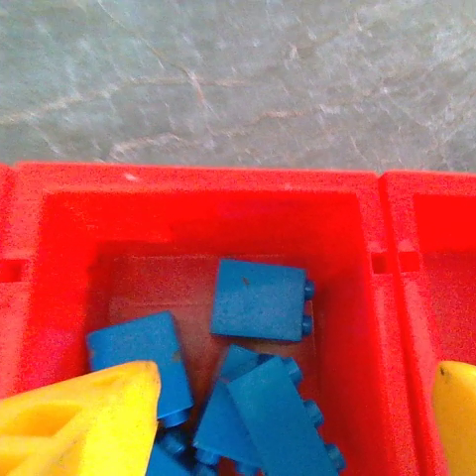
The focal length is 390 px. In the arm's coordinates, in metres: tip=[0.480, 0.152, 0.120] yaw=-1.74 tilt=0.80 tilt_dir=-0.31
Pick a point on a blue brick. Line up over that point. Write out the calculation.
Blue brick: at (280, 421)
Where the gripper would land: (283, 377)
Error right in the image ≈ -0.001 m
Error up in the image ≈ -0.012 m
Image right, in the arm's axes = (cos(yaw), sin(yaw)) = (cos(-1.74), sin(-1.74)) = (-0.168, -0.986)
Image up, in the arm's axes = (-sin(yaw), cos(yaw)) = (0.986, -0.168)
Move = error right * image right + error up * image up = -0.001 * (-0.168, -0.986) + (-0.012) * (0.986, -0.168) = (-0.012, 0.003) m
Target = tip + move = (0.480, 0.152) + (-0.012, 0.003) = (0.468, 0.155) m
Distance to move = sqrt((-0.012)^2 + 0.003^2) = 0.012 m
Already lined up (within 0.02 m)? 0.012 < 0.02, so yes
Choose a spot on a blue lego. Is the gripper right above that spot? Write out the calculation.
Blue lego: at (260, 297)
Where the gripper would land: (283, 377)
Error right in the image ≈ -0.007 m
Error up in the image ≈ 0.031 m
Image right, in the arm's axes = (cos(yaw), sin(yaw)) = (cos(-1.74), sin(-1.74)) = (-0.168, -0.986)
Image up, in the arm's axes = (-sin(yaw), cos(yaw)) = (0.986, -0.168)
Move = error right * image right + error up * image up = -0.007 * (-0.168, -0.986) + 0.031 * (0.986, -0.168) = (0.032, 0.002) m
Target = tip + move = (0.480, 0.152) + (0.032, 0.002) = (0.512, 0.154) m
Distance to move = sqrt(0.032^2 + 0.002^2) = 0.032 m
Lined up (within 0.02 m)? 0.032 >= 0.02, so no
